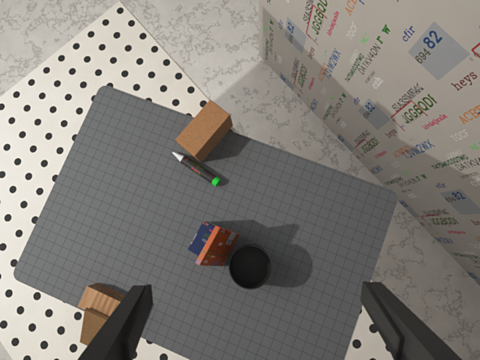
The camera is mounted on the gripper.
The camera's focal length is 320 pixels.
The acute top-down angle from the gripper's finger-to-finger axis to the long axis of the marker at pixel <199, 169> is 35 degrees.
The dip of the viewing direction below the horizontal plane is 81 degrees.
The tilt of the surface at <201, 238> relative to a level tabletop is 0 degrees.
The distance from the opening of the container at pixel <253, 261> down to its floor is 4.6 cm.
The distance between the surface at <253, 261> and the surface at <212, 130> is 22.1 cm.
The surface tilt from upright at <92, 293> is 89 degrees.
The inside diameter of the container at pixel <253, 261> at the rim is 6.2 cm.
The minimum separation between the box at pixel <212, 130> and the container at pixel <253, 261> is 15.7 cm.
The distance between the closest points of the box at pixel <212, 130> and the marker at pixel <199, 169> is 0.5 cm.
